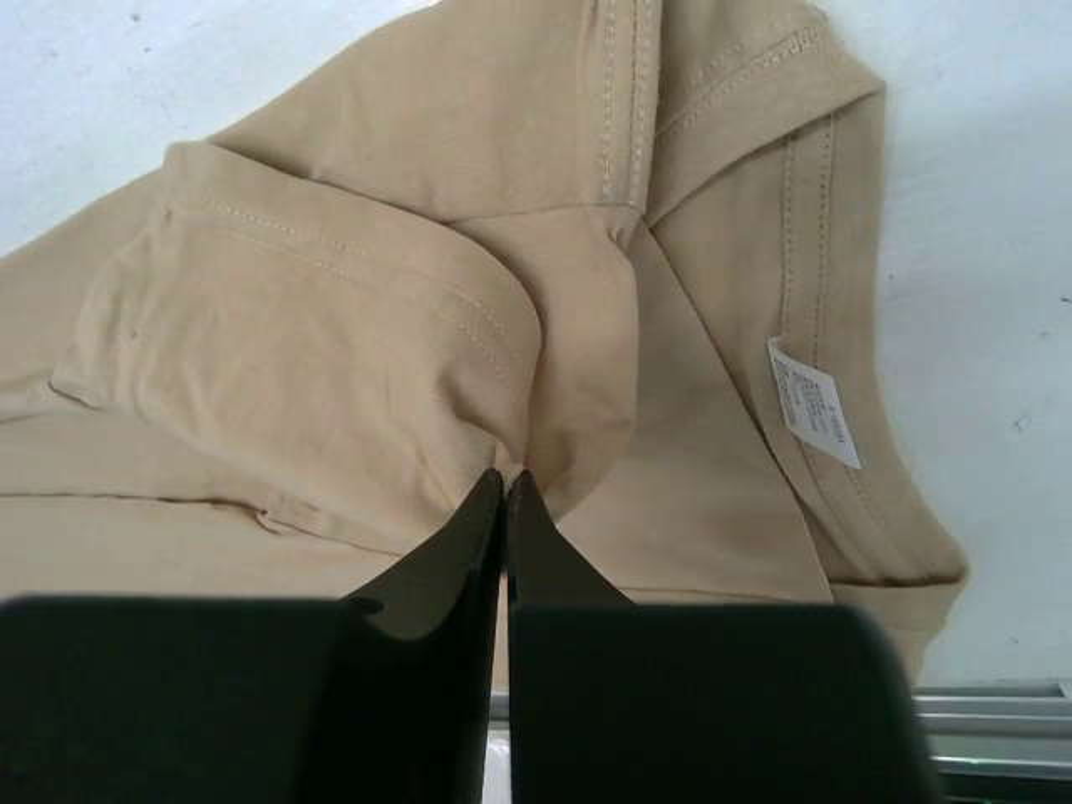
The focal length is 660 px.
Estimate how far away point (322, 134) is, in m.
0.19
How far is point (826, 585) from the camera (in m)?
0.22
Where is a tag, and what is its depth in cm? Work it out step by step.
Position in the image: (813, 414)
Edges: (784, 413), (837, 396)
Apparent size = sqrt((837 - 784)**2 + (413 - 396)**2) = 56 px
True size ~ 1.5 cm
Depth = focal length * true size / apparent size = 660 * 1.5 / 56 = 17.7 cm
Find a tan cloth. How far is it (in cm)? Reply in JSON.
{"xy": [523, 235], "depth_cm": 18.6}
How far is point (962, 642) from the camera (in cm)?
22.7
